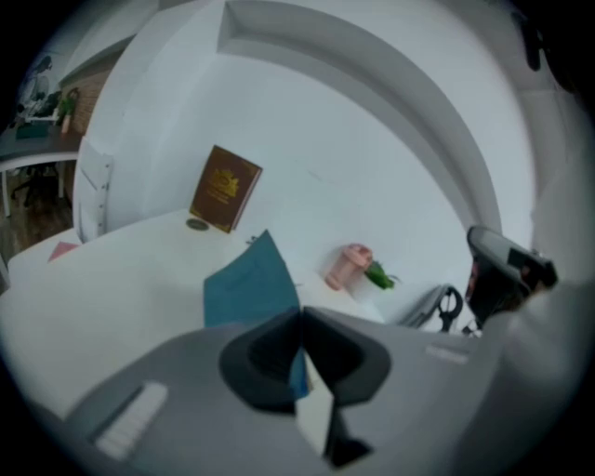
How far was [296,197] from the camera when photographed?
1.368 feet

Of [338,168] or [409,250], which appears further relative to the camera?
[409,250]

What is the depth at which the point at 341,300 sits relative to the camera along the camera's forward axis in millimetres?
428

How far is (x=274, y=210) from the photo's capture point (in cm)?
42.7

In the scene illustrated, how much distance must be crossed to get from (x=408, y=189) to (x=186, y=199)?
2.564 ft

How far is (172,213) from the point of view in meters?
0.316

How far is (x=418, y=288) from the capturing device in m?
0.590

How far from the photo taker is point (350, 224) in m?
0.452

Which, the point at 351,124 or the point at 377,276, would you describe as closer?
the point at 351,124

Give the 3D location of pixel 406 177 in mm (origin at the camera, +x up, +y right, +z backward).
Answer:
(214, 379, -400)

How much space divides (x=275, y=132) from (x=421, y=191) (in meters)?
0.553

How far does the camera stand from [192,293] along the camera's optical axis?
0.192 m

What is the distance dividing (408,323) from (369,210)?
792 mm

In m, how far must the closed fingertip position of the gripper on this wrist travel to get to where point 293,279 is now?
0.294

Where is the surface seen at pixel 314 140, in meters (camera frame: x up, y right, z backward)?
(0.285, 0.046, -0.363)

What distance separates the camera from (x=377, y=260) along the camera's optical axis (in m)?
0.509

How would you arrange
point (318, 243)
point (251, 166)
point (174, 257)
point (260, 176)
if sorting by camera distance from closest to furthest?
point (174, 257)
point (251, 166)
point (260, 176)
point (318, 243)

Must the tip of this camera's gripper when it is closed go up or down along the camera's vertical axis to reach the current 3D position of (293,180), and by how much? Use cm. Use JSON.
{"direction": "up", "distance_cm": 22.4}

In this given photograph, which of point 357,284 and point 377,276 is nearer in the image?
point 377,276

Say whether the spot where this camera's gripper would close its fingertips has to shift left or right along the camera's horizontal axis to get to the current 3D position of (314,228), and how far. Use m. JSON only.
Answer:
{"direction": "right", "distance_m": 0.043}

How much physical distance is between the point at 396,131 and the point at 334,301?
599 mm

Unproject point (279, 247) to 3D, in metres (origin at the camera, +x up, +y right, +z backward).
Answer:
(-0.034, -0.066, -0.468)

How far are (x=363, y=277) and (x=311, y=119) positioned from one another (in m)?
0.537

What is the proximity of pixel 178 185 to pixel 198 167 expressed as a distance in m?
0.105

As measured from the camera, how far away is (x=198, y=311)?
173 mm

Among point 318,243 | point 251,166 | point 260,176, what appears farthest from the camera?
point 318,243

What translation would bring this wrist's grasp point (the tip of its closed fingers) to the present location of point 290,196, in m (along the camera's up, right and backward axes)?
(0.179, -0.033, -0.306)
